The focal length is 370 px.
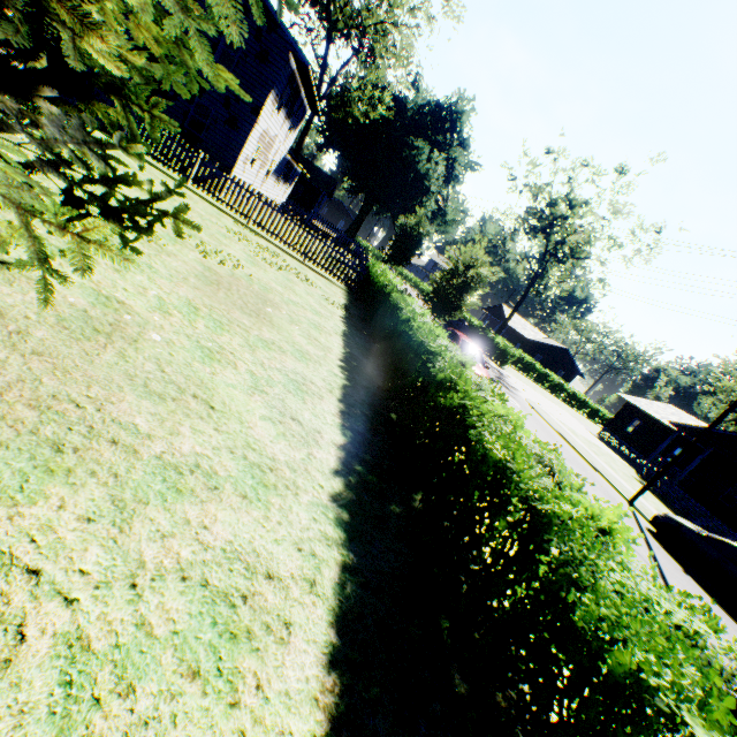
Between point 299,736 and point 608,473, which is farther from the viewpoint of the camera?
point 608,473

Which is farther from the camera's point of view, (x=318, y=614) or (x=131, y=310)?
(x=131, y=310)

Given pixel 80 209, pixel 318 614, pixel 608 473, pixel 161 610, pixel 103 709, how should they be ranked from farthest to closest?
pixel 608 473, pixel 80 209, pixel 318 614, pixel 161 610, pixel 103 709

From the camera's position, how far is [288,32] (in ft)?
59.6

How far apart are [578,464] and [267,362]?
15401mm

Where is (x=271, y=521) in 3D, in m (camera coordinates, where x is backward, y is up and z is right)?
(-3.50, -1.45, -0.92)

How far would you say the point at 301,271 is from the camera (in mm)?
15898

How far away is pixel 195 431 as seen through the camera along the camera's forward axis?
391 centimetres

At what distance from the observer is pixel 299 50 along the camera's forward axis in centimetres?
1839

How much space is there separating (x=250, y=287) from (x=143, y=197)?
469 cm

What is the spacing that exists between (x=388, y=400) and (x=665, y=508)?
22223 mm

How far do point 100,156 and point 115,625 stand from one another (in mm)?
4038

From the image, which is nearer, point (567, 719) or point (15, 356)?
point (567, 719)

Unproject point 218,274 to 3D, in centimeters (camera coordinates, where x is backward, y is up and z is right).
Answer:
(-880, 224, -359)

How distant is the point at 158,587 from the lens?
8.09ft

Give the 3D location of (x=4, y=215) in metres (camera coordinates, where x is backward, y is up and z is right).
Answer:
(-5.29, 2.19, -5.23)

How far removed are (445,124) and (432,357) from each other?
63.2 meters

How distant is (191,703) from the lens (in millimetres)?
2078

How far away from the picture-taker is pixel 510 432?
434 cm

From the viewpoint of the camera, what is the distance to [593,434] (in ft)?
116

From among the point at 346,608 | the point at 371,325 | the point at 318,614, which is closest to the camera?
the point at 318,614

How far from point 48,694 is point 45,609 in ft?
1.40

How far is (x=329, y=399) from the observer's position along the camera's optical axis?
6.61 meters
